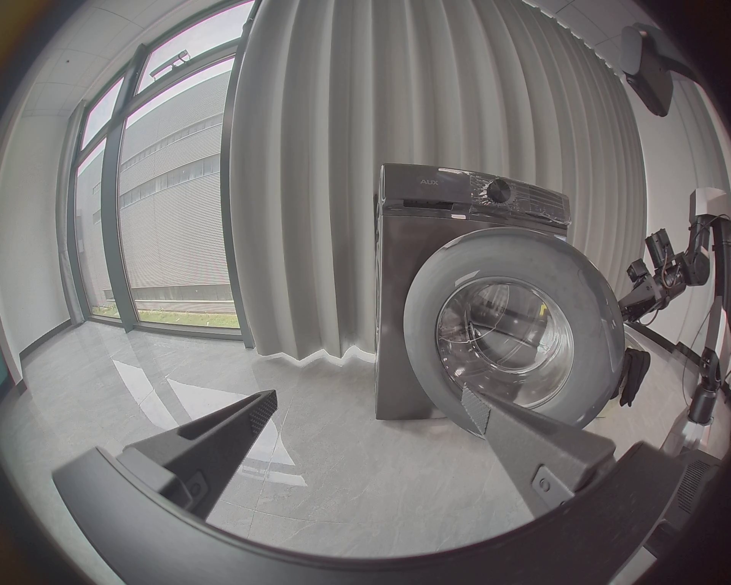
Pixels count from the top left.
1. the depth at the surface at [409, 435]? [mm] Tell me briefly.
The surface at [409, 435] sits 613 mm from the camera.
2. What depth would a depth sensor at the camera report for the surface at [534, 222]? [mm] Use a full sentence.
From where the picture was taken, the surface at [534, 222] is about 423 mm away.
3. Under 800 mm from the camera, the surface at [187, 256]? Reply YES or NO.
NO
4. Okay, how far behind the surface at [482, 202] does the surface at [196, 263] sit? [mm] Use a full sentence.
In this image, the surface at [196, 263] is behind the surface at [482, 202] by roughly 725 mm.
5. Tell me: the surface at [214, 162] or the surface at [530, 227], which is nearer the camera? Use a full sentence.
Of the two, the surface at [214, 162] and the surface at [530, 227], the one nearest the camera is the surface at [530, 227].
